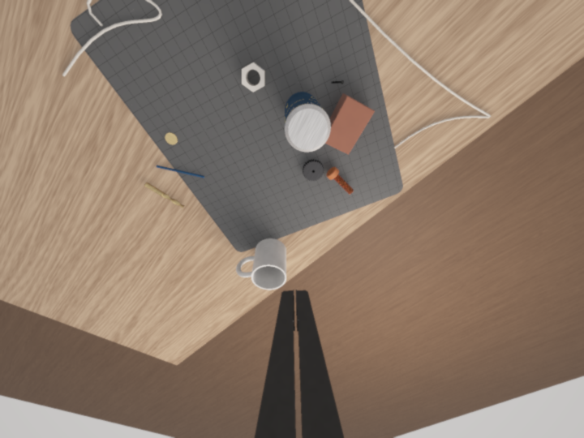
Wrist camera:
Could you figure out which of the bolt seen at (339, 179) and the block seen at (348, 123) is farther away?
The bolt is further away.
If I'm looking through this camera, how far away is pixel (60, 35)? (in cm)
Depth: 33.2 cm.
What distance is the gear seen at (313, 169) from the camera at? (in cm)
I'd estimate 43.4 cm.
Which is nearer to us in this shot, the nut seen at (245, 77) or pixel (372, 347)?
Looks like the nut seen at (245, 77).
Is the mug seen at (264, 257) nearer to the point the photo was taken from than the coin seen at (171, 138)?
No
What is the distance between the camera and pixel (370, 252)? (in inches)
About 67.7 in from the camera.
